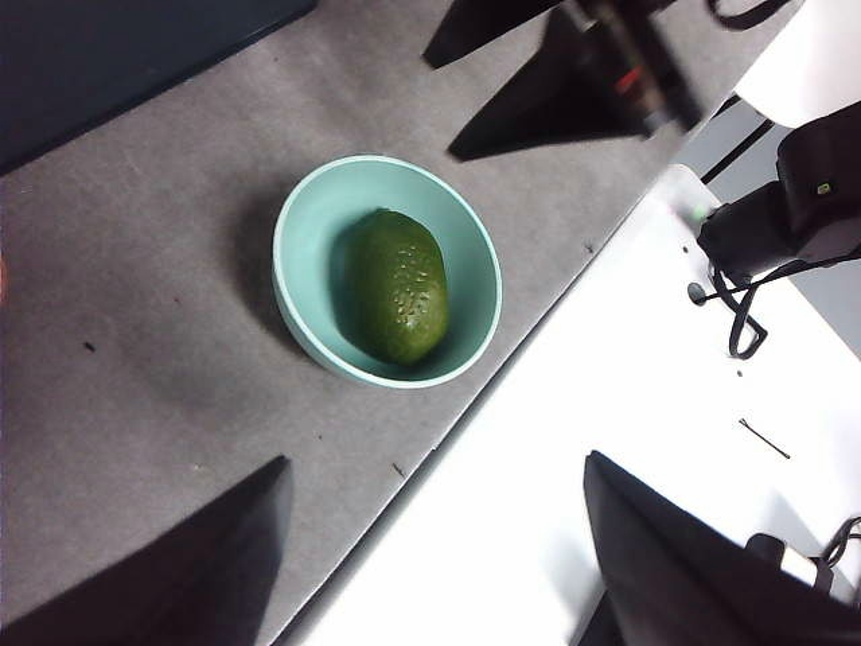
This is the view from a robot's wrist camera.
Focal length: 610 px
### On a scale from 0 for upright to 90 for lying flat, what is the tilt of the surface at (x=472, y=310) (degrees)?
24

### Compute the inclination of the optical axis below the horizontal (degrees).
58

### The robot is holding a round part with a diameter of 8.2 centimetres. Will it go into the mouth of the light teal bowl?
Yep.

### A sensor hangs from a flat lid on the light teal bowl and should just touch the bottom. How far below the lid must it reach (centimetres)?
5.5

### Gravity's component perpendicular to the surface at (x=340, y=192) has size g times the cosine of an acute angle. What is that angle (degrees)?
74

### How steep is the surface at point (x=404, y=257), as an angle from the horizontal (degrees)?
12

